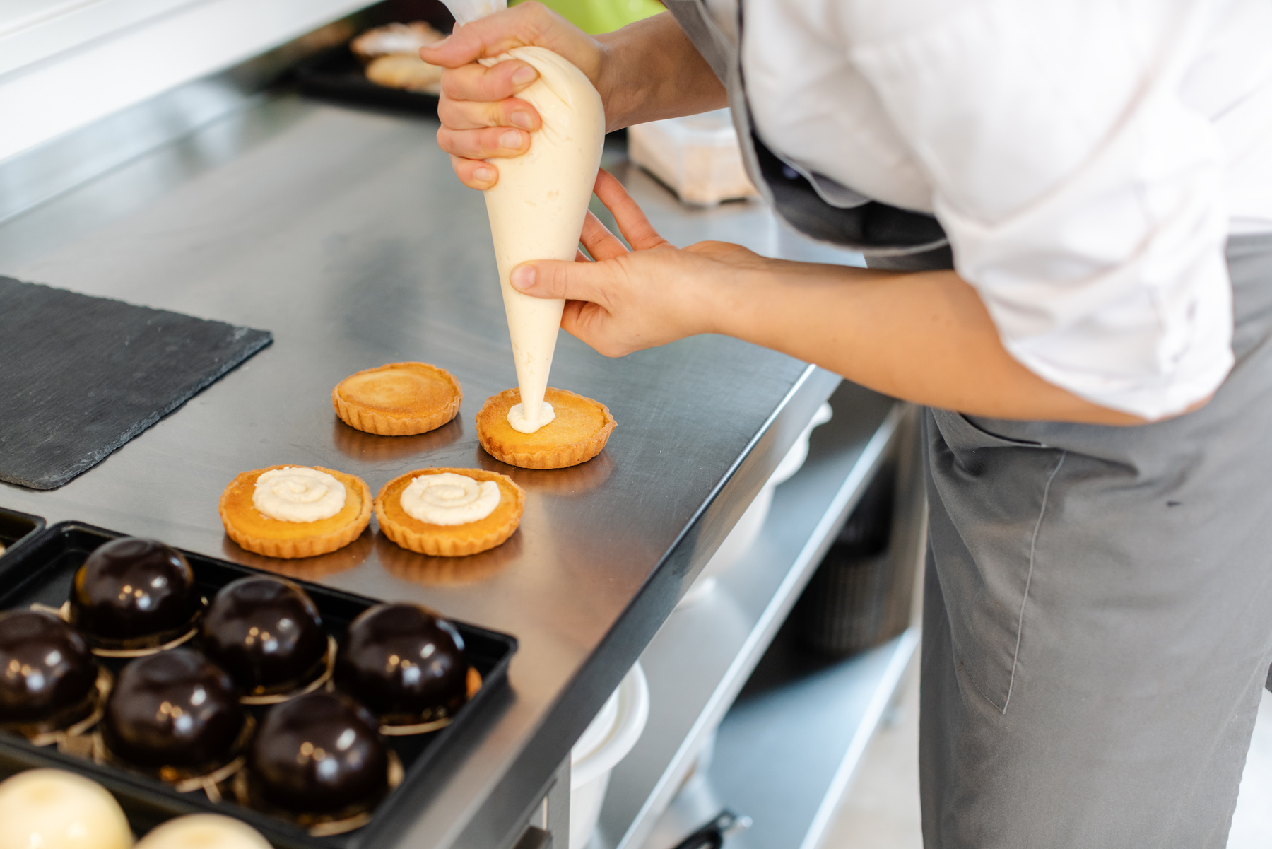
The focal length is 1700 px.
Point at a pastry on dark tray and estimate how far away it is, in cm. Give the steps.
Pixel: (318, 764)
Edges: (247, 764), (400, 764)
Size in pixels = 400 − 247 = 153 px
Real size ≈ 6.8 cm
Depth = focal length × real size / size in pixels = 1700 × 6.8 / 153 = 75.6 cm
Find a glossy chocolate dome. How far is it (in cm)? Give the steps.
Pixel: (172, 712)
Edges: (102, 718), (242, 709)
Size in pixels = √((242 − 102)² + (718 − 709)²) = 140 px
Real size ≈ 6.3 cm
Depth = focal length × real size / size in pixels = 1700 × 6.3 / 140 = 76.5 cm
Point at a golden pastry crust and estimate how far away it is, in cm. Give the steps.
Pixel: (292, 532)
Edges: (222, 519), (370, 518)
Size in pixels = √((370 − 222)² + (519 − 518)²) = 148 px
Real size ≈ 8.1 cm
Depth = focal length × real size / size in pixels = 1700 × 8.1 / 148 = 93.0 cm
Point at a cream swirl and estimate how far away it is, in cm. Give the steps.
Pixel: (449, 499)
Edges: (402, 499), (499, 498)
Size in pixels = √((499 − 402)² + (499 − 498)²) = 97 px
Real size ≈ 5.4 cm
Depth = focal length × real size / size in pixels = 1700 × 5.4 / 97 = 94.6 cm
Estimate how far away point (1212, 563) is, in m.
0.94
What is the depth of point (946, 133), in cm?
76.4
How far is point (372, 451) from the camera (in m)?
1.03
